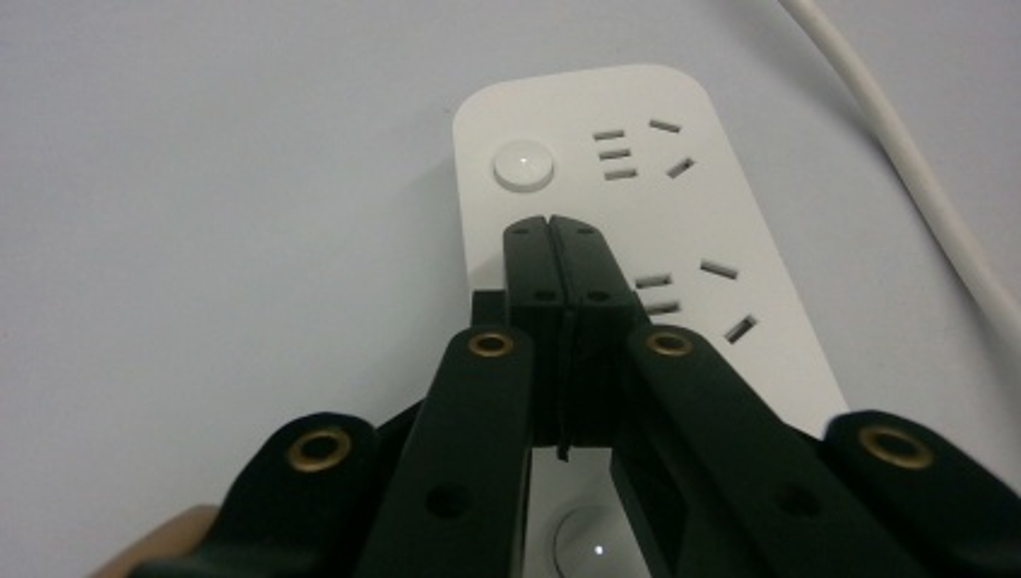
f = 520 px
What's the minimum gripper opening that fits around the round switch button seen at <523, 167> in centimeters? 1.5 centimeters
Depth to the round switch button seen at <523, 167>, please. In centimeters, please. 13.0 centimeters
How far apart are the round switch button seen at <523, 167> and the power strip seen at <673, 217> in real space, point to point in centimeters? 3.8 centimeters
